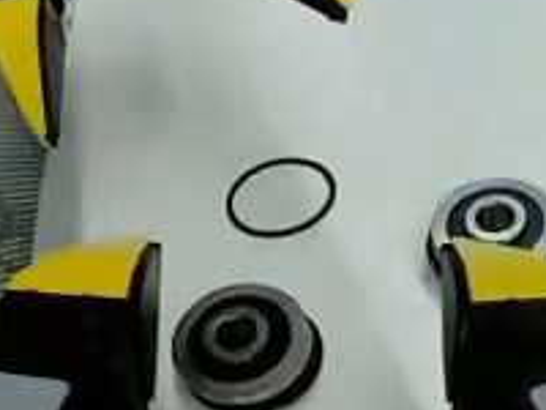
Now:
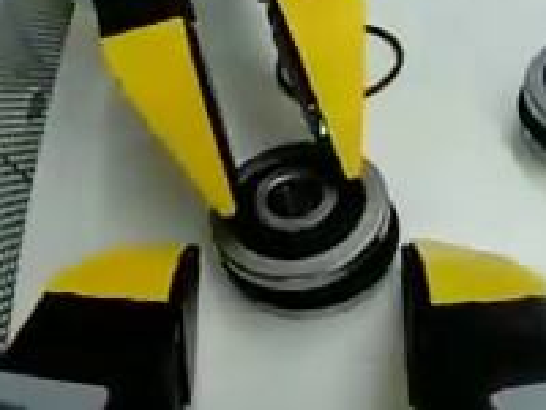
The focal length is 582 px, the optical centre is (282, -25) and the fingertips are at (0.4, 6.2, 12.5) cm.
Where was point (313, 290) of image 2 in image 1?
[256, 402]
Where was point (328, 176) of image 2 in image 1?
[265, 312]
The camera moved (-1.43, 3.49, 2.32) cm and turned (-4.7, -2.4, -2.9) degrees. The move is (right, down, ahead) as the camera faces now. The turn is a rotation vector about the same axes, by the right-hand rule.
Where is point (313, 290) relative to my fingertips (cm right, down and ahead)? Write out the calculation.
Match in image 1: (256, 402)
Lens distortion: too large to triangulate
Estimated depth ~ 11.1 cm
Right of the camera ~ 0.7 cm
Down from the camera ~ 6.7 cm
Offset = (right, down, depth) - fingertips = (0.7, 6.7, 11.1) - (0.4, 6.2, 12.5) = (0.3, 0.5, -1.4) cm
Would closing now pinch that exact spot? yes
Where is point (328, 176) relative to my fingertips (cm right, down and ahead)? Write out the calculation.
Match in image 1: (265, 312)
Lens distortion: too large to triangulate
Estimated depth ~ 13.0 cm
Right of the camera ~ 1.1 cm
Down from the camera ~ 4.7 cm
Offset = (right, down, depth) - fingertips = (1.1, 4.7, 13.0) - (0.4, 6.2, 12.5) = (0.7, -1.5, 0.5) cm
Would closing now pinch that exact spot? maybe
